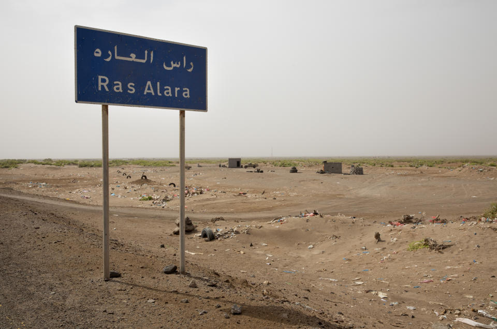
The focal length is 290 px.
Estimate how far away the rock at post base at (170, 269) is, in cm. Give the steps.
Endpoints: (162, 270), (177, 268)
Actual span ~ 22.8 cm
Span in the image = sqrt((177 - 162)**2 + (270 - 268)**2) = 15 px
Depth = focal length * actual span / span in the image = 290 * 22.8 / 15 = 440.8 cm
